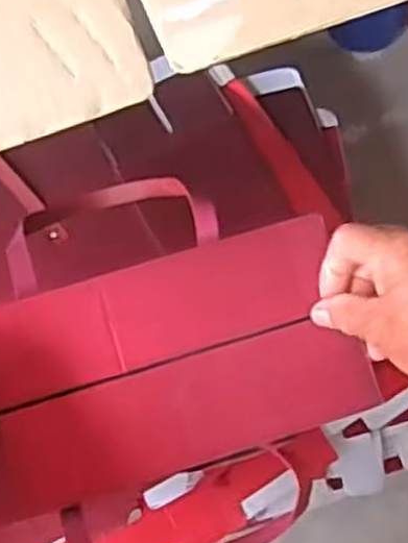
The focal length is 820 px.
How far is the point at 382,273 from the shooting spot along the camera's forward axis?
0.441 m

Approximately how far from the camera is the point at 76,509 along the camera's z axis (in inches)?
19.14

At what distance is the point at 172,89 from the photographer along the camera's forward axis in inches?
28.75

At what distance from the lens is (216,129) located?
2.375 feet

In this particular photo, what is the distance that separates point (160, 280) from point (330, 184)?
0.950 ft

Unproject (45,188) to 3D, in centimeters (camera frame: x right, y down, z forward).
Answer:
(-13.6, -7.2, 70.0)

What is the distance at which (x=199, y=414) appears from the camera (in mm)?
480

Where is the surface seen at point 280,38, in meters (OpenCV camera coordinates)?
(0.036, -0.112, 0.387)

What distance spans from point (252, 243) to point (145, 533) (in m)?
0.279

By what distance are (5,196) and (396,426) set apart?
0.383 meters

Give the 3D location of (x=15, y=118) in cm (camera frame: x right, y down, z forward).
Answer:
(-9.0, -7.4, 38.7)

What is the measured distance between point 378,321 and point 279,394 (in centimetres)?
8.4

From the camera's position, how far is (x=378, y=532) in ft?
2.541

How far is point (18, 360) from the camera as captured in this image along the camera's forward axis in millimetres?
490

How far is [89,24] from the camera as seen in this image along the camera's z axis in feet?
1.277

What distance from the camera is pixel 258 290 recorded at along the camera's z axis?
0.494 meters
